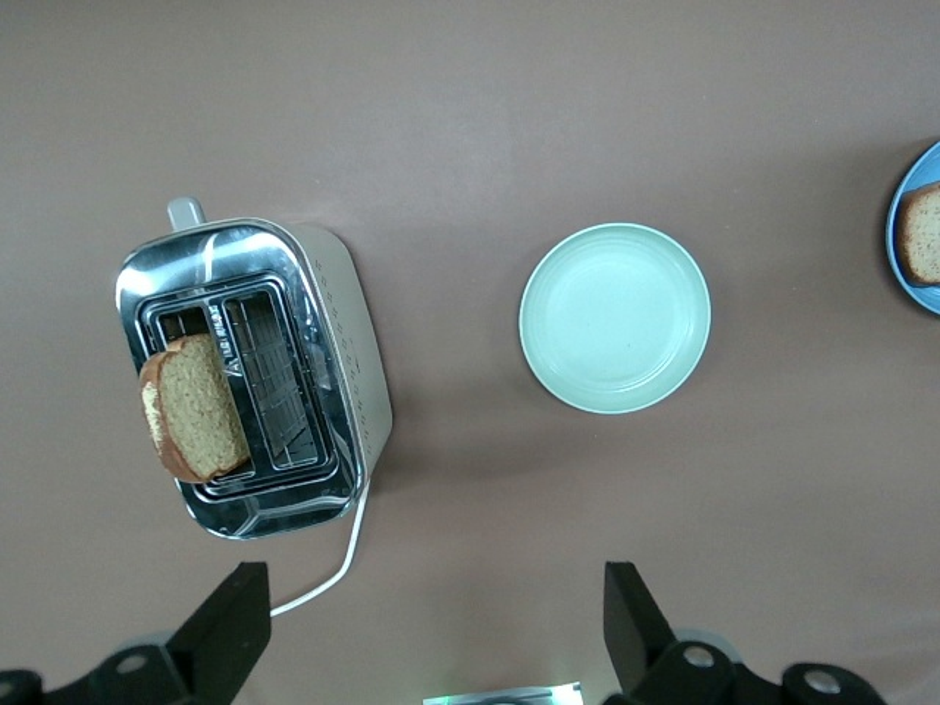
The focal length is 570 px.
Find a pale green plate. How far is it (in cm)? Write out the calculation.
Position in the image: (614, 316)
Edge pixels: (519, 319), (711, 319)
Span in pixels = 711 - 519 = 192 px
Actual span: about 20.1 cm
Distance = focal length * actual span / span in pixels = 570 * 20.1 / 192 = 59.7 cm
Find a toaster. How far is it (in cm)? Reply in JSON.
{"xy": [347, 342], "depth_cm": 47.7}
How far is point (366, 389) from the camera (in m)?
0.508
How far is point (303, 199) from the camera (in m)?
0.585
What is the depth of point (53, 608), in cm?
67.5
